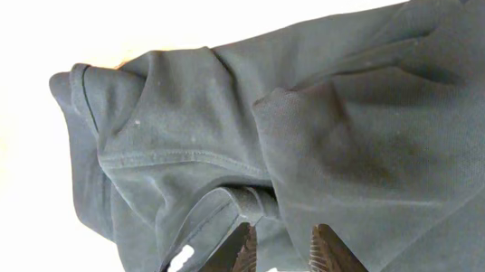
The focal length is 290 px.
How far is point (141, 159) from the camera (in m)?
0.183
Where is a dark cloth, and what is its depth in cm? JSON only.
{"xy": [360, 113], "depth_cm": 14.5}
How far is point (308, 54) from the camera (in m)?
0.181
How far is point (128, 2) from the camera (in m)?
0.221
